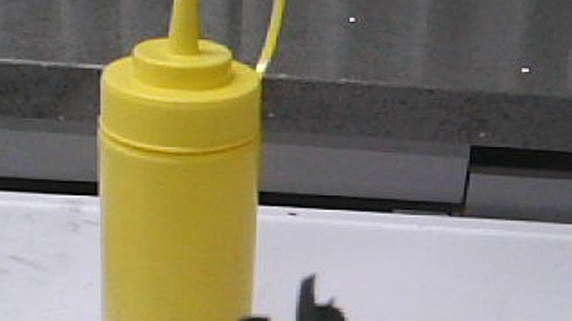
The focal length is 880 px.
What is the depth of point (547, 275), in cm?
54.2
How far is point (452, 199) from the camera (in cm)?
61.3
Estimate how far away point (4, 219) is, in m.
0.568
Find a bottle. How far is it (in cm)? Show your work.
Pixel: (180, 122)
Endpoints: (98, 169), (256, 191)
Span in pixels = √((256 - 98)² + (191 - 169)²) = 160 px
Real span ≈ 6.1 cm
Depth = focal length × real span / span in pixels = 880 × 6.1 / 160 = 33.5 cm
